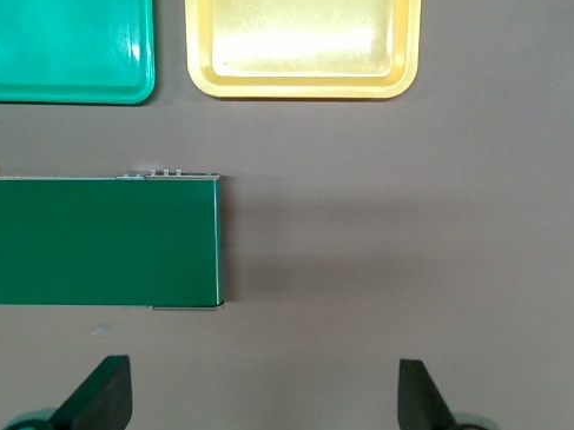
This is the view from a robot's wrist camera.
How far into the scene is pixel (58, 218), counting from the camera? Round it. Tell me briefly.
Along the camera's viewing axis, pixel (58, 218) is 20 in out.
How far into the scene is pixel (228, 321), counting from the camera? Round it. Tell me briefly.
Along the camera's viewing axis, pixel (228, 321) is 24 in out.
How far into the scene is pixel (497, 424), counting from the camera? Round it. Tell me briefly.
Along the camera's viewing axis, pixel (497, 424) is 25 in out.
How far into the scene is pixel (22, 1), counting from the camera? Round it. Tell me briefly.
Along the camera's viewing axis, pixel (22, 1) is 21 in out.
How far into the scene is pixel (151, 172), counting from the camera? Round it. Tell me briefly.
Along the camera's viewing axis, pixel (151, 172) is 23 in out.
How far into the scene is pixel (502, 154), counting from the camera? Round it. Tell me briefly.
Along the camera's viewing axis, pixel (502, 154) is 22 in out.
